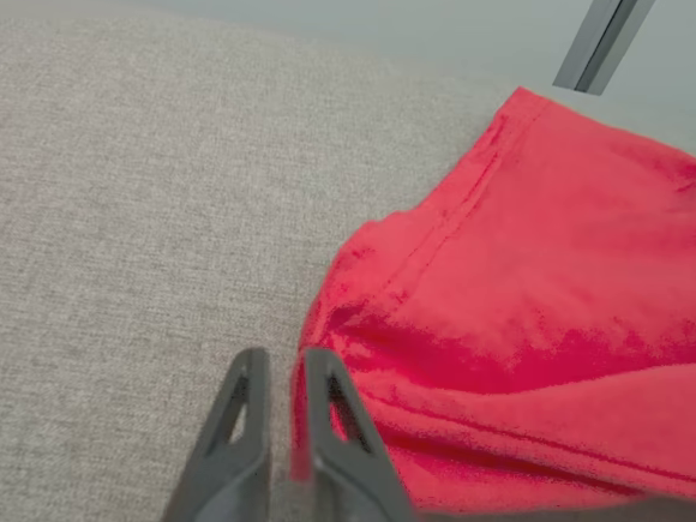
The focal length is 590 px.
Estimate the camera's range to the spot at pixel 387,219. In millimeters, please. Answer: 212 millimeters
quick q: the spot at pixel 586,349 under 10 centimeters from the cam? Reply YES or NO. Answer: NO
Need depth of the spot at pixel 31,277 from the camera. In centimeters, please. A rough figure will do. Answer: 17 centimeters
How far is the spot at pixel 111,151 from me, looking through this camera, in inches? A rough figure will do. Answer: 9 inches
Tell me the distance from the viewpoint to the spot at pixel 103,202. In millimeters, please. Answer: 202 millimeters
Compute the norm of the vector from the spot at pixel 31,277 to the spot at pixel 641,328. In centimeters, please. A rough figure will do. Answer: 19 centimeters
